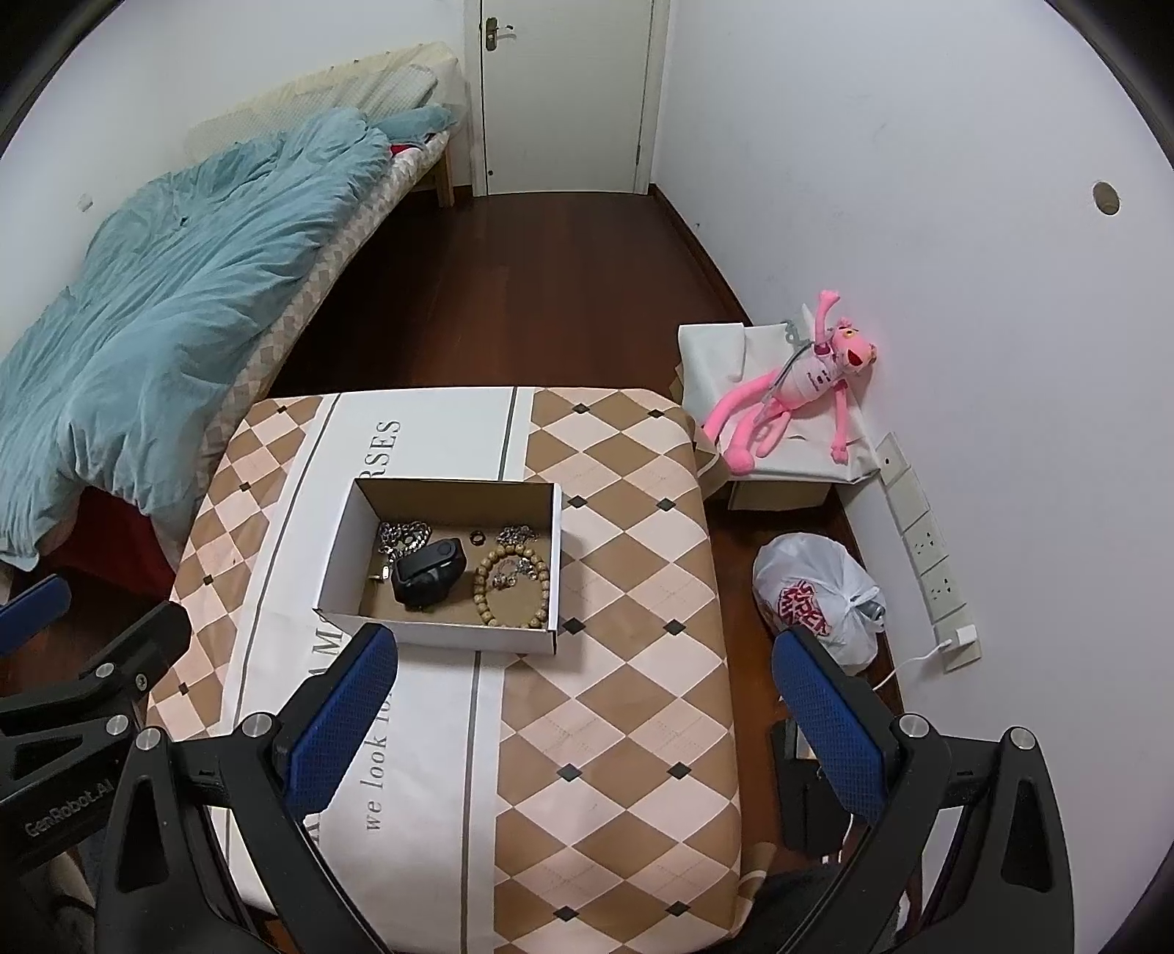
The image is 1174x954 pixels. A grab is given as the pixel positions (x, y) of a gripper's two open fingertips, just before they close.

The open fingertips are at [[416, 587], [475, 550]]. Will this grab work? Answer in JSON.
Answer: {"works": false, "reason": "finger_hits_object"}

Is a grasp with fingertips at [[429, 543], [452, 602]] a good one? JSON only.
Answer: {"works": true}

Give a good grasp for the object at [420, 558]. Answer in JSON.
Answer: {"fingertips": [[418, 542], [441, 613]]}

